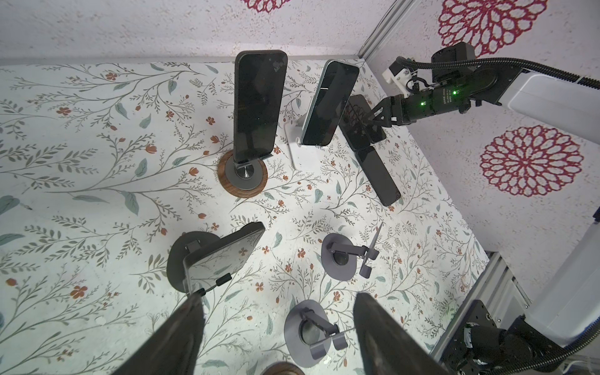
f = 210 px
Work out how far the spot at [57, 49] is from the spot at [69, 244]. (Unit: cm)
Straight line: 31.5 cm.
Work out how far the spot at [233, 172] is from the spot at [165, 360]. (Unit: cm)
Straight line: 32.9 cm.
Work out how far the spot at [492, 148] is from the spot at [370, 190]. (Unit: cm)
Straight line: 38.9 cm.
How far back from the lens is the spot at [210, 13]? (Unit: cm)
42.5 cm.
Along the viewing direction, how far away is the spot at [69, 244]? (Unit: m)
It's 0.266 m away.
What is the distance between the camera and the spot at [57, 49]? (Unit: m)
Depth: 0.349 m.
